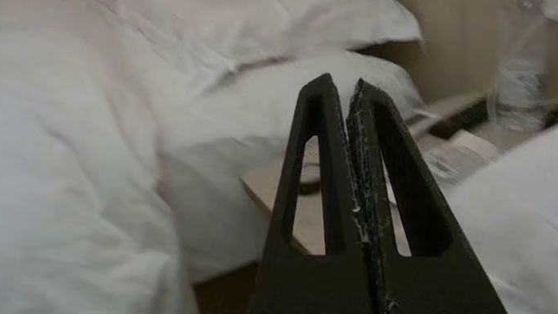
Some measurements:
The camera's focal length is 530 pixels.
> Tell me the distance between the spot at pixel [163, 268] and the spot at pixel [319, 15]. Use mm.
~518 mm
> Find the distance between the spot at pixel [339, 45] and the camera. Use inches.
~37.7 in
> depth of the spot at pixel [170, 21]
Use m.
~1.051 m
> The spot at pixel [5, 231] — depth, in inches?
~24.1 in
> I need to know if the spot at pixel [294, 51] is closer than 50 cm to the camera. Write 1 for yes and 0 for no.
0
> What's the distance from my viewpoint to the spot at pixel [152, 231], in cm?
~66.0 cm
